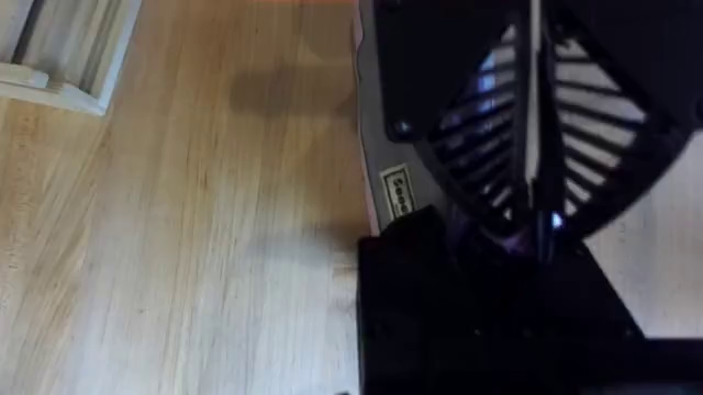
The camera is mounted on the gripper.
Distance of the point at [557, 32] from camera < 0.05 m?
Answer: no
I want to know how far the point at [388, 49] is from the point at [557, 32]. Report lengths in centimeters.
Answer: Roughly 4.7 cm in a straight line.
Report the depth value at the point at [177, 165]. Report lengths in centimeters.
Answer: The camera is 29.7 cm from the point at [177, 165].
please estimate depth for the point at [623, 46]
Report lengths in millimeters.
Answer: About 102 mm from the camera.
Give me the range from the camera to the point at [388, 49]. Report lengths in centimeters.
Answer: About 12.1 cm.
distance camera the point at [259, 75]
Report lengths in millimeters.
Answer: 302 mm or so.
